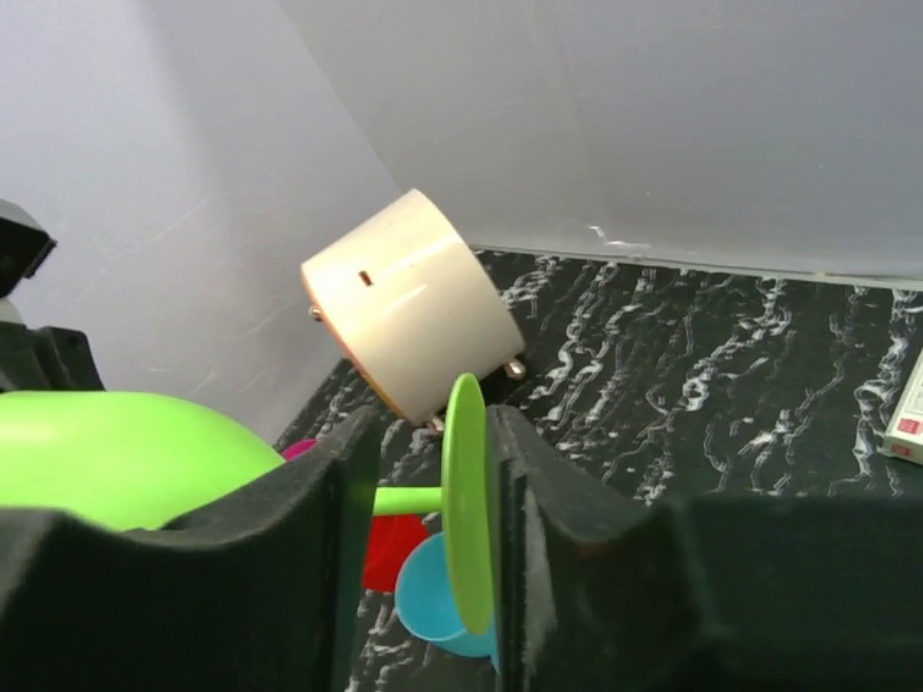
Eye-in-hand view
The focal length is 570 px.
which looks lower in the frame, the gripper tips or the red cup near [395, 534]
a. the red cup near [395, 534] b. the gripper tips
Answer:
a
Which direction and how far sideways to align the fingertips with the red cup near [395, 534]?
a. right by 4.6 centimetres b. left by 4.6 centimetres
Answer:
b
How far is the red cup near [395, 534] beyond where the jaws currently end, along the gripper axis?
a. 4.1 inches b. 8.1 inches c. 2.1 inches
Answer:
a
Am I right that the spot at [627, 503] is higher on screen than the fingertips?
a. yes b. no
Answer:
b
